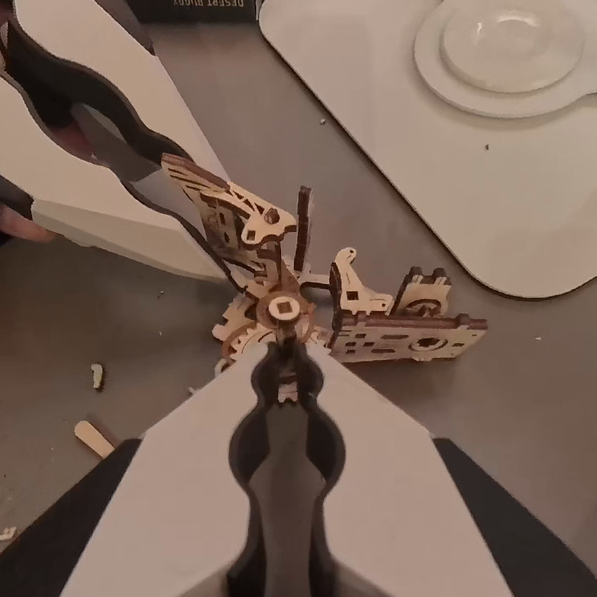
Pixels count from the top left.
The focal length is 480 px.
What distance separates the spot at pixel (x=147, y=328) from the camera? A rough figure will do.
0.20 metres, roughly.

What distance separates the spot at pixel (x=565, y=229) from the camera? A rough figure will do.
0.20 metres, roughly.

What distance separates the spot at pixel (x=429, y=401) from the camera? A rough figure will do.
0.18 metres, roughly.

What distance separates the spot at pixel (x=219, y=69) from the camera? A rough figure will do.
0.28 metres, roughly.

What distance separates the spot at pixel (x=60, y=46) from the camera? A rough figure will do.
0.16 metres, roughly.

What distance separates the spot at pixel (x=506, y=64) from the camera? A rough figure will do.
0.24 metres, roughly.

